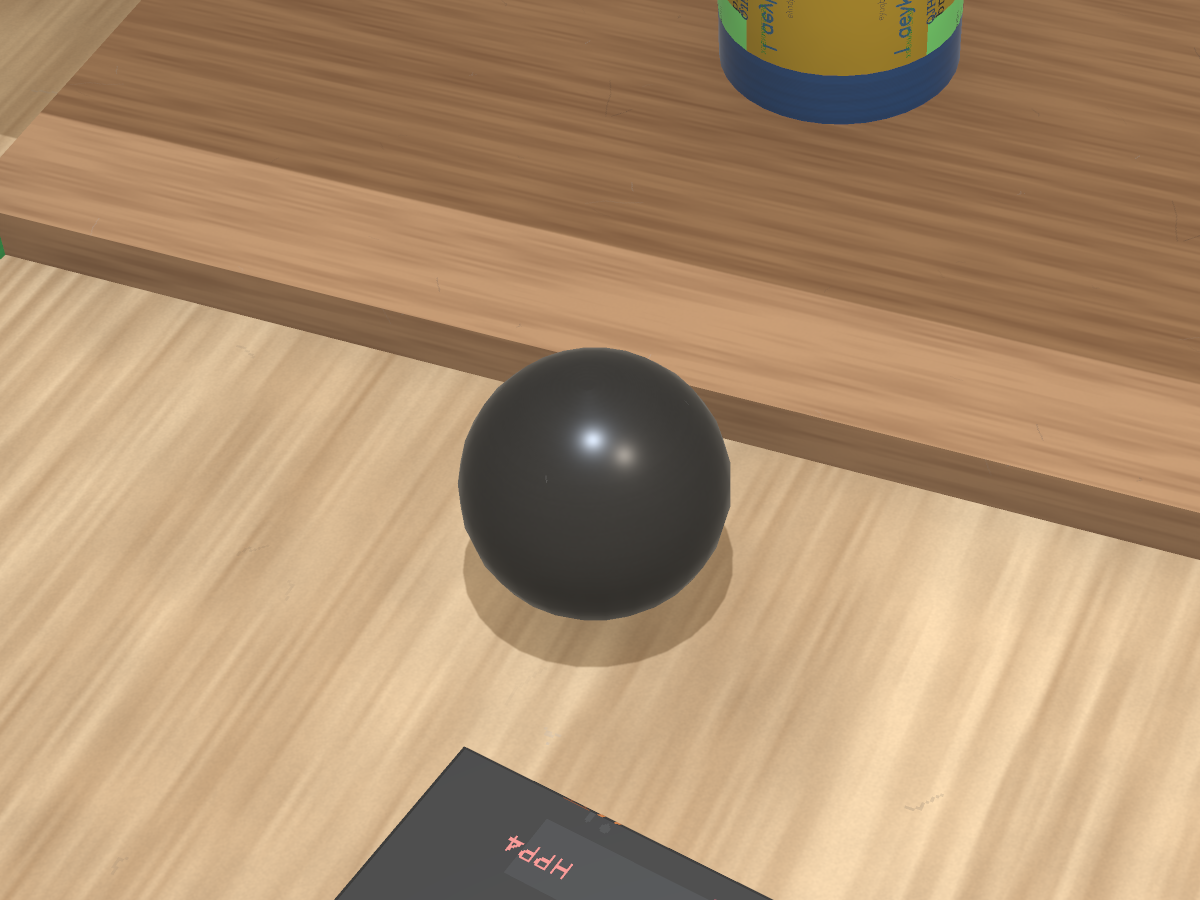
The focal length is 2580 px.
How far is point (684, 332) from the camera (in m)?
0.59
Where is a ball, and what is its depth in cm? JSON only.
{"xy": [594, 484], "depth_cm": 50.7}
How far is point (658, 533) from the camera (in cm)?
51.2
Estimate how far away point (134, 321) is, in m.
0.62
